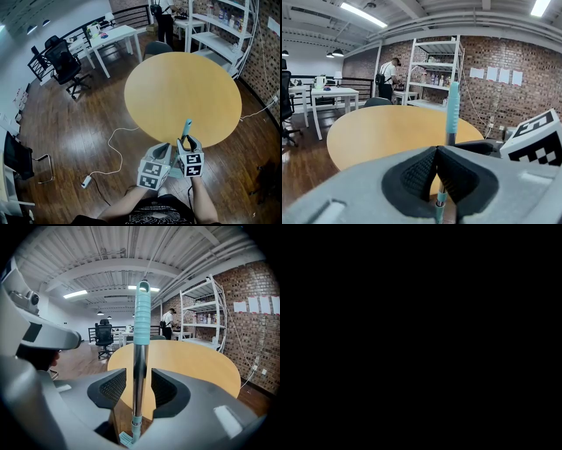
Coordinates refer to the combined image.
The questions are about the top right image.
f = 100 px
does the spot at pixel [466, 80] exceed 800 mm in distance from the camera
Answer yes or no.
yes
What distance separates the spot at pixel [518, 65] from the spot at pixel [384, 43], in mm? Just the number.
4428
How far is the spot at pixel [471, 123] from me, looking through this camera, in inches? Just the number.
82.4
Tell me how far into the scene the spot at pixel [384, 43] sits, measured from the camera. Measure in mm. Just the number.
3200
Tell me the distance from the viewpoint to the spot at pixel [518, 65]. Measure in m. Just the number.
1.275
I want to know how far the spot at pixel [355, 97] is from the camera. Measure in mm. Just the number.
1630
